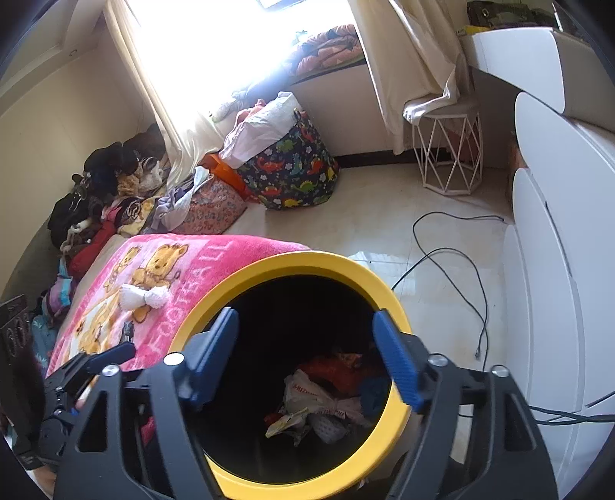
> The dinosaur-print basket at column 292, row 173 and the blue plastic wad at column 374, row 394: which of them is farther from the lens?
The dinosaur-print basket
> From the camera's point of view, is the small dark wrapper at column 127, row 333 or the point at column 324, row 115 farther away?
The point at column 324, row 115
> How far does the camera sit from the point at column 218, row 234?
153.4 cm
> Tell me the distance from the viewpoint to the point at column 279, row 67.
107.4 cm
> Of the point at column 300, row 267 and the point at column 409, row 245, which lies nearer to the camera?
The point at column 300, row 267
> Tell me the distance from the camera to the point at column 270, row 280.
29.2 cm
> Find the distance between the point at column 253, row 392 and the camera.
32.1 cm
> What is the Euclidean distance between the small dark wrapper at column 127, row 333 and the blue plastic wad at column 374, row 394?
43.8 cm
